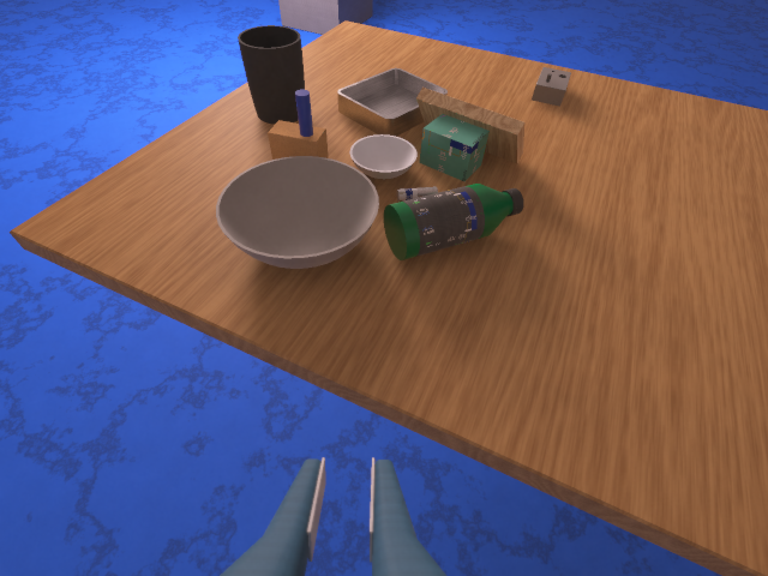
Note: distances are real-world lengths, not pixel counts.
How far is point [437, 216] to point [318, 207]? 15 centimetres
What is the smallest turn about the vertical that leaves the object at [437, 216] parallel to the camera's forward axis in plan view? 64 deg
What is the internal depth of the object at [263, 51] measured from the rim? 10 centimetres
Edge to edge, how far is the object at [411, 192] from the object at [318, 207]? 6 centimetres
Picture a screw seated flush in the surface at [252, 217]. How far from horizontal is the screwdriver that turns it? 45 deg
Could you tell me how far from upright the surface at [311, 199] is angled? 50 deg
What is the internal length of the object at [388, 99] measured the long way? 13 centimetres
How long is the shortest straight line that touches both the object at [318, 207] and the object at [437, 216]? 1 centimetre
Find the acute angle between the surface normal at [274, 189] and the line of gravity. 54 deg
